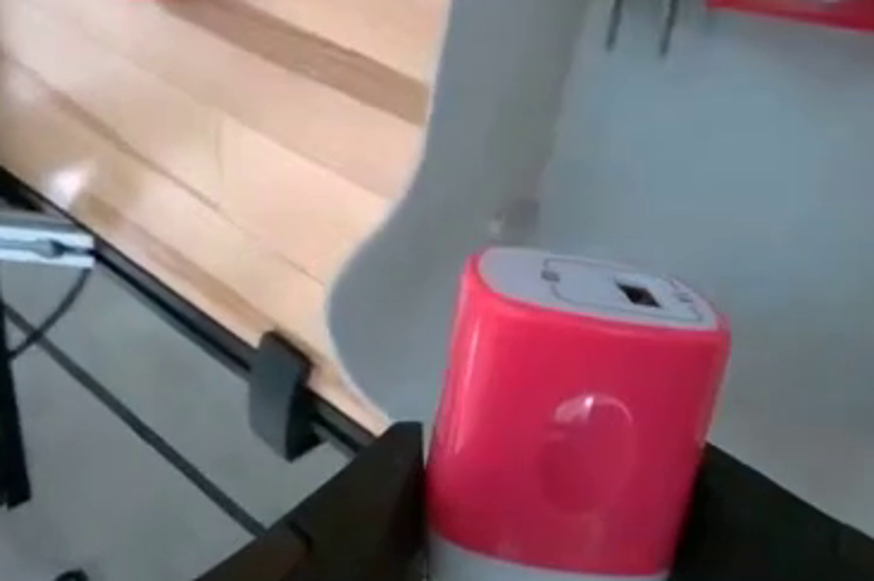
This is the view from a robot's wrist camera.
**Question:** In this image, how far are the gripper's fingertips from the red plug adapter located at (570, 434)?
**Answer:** 3.0 cm.

